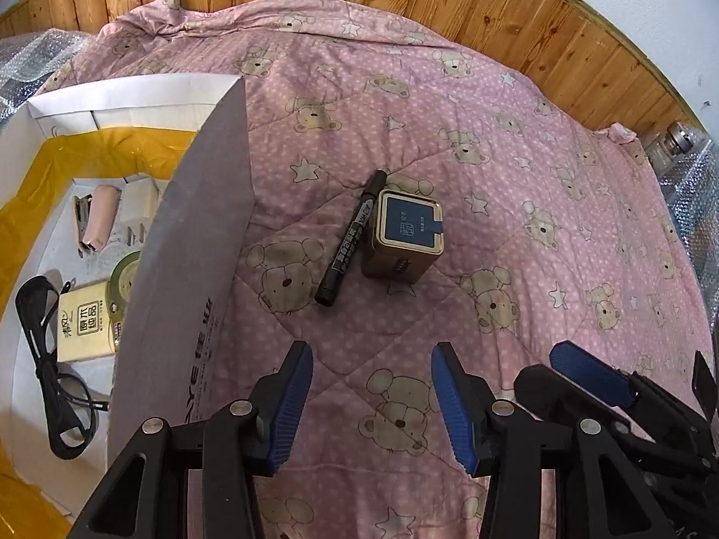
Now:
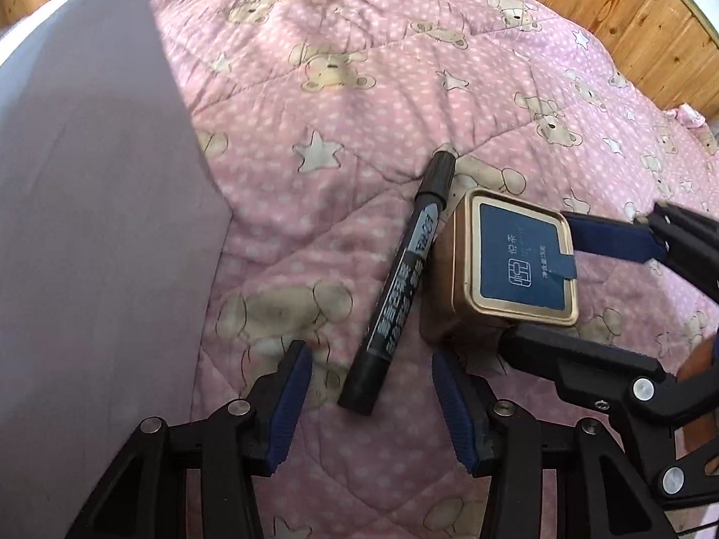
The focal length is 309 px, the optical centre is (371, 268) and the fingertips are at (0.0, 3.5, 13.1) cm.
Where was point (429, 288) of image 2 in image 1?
[366, 241]
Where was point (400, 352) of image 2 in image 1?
[349, 275]
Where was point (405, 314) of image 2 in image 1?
[352, 252]
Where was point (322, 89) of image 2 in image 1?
[307, 130]
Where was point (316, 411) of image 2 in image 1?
[301, 310]
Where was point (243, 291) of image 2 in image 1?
[262, 243]
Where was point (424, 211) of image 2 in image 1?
[364, 203]
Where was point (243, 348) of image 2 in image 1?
[263, 271]
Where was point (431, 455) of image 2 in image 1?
[369, 337]
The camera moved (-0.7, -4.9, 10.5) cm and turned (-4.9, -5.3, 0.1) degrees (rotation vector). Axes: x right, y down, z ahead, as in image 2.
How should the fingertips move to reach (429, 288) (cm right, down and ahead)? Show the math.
Match in image 1: (366, 241)
Lens distortion: small
With the camera's turn undone = (366, 241) rotated by (4.9, 5.3, -0.1) degrees = (395, 214)
Shift in y = 214 - 288 = -74 px
Pixels from centre = 214 - 268 = -54 px
Depth = (focal length · move down - pixels from centre · move ahead) / shift = (309 · (-4.9) - (-54) · 10.5) / (-74) = (-1514.1 - (-567)) / (-74) = -947.1 / (-74) = 12.8 cm
Right of the camera = (x - centre x) · depth / focal length = (429 - 371) · 12.8 / 309 = 2.4 cm
Down from the camera = (y - centre y) · depth / focal length = (288 - 268) · 12.8 / 309 = 0.8 cm
From the fingertips = (right, down, depth) - fingertips = (2.4, 0.8, 12.8) - (0.0, 3.5, 13.1) = (2.4, -2.7, -0.3) cm
Between the fingers? no
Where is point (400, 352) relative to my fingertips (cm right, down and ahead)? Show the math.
Match in image 1: (349, 275)
Lens distortion: small
With the camera's turn undone = (349, 275) rotated by (4.9, 5.3, -0.1) degrees = (378, 249)
Shift in y = 249 - 352 = -103 px
Pixels from centre = 249 - 268 = -19 px
Depth = (focal length · move down - pixels from centre · move ahead) / shift = (309 · (-4.9) - (-19) · 10.5) / (-103) = (-1514.1 - (-199.5)) / (-103) = -1314.6 / (-103) = 12.8 cm
Right of the camera = (x - centre x) · depth / focal length = (400 - 371) · 12.8 / 309 = 1.2 cm
Down from the camera = (y - centre y) · depth / focal length = (352 - 268) · 12.8 / 309 = 3.5 cm
From the fingertips = (right, down, depth) - fingertips = (1.2, 3.5, 12.8) - (0.0, 3.5, 13.1) = (1.2, 0.0, -0.3) cm
Between the fingers? yes
